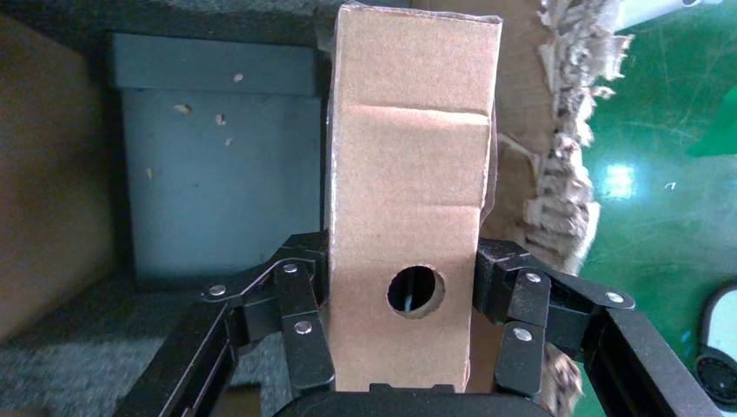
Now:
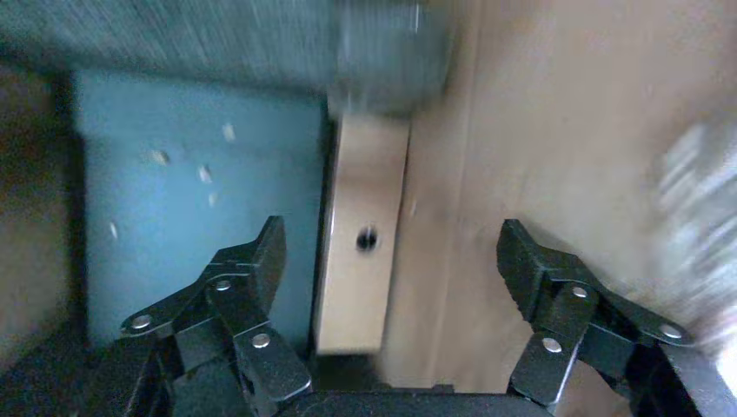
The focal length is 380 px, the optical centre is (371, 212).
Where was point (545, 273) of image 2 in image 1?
on the gripper
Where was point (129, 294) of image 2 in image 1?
[165, 231]
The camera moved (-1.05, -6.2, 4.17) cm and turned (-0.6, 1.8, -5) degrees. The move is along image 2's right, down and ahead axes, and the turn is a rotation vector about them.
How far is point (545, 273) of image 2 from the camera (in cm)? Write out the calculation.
In image 1: it moves with the camera, so can't triangulate
Depth ~ 11.7 cm
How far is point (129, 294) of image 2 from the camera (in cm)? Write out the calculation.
In image 1: (165, 231)
Lens distortion: small
Without the rotation = (165, 231) rotated by (0.6, -1.8, 5) degrees = (149, 208)
Shift in y = 208 - 294 = -86 px
Pixels from centre = 208 - 212 = -4 px
Depth = (focal length * move down - pixels from centre * move ahead) / shift = (380 * (-6.2) - (-4) * 4.17) / (-86) = (-2356 - (-16.68)) / (-86) = -2339.32 / (-86) = 27.2 cm
